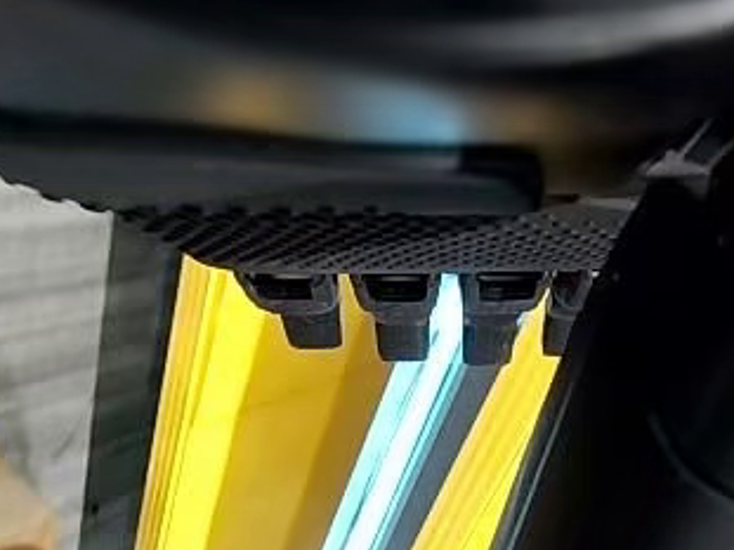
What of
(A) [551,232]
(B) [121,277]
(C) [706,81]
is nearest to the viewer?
(C) [706,81]

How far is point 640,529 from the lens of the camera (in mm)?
56

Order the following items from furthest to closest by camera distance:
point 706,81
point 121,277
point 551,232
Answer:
point 121,277, point 551,232, point 706,81

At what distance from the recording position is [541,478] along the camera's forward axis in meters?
0.067

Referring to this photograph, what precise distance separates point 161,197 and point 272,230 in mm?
20

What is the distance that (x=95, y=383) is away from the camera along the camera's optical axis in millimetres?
1013

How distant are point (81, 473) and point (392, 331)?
104.7cm

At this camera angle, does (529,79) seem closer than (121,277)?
Yes

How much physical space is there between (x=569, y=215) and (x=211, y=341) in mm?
778

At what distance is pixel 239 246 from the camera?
0.097m

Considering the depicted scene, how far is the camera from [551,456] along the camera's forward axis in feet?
0.216

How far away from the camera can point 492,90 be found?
55 millimetres

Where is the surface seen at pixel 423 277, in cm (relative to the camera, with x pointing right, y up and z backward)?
(1.0, -0.1, -13.2)

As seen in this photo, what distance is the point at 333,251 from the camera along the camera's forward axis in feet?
0.314

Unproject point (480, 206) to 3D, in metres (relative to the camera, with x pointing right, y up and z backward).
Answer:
(0.011, 0.006, -0.067)

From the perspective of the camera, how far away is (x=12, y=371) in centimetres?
91.3

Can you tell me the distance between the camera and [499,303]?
0.445 feet

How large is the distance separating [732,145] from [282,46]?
0.116 feet

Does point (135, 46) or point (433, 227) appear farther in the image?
point (433, 227)

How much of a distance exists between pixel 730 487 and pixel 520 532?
24 millimetres

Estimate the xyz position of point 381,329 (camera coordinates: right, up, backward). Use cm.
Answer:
(0.3, -1.2, -15.4)

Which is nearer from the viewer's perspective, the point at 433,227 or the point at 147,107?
the point at 147,107

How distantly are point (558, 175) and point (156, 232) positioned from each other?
50 millimetres
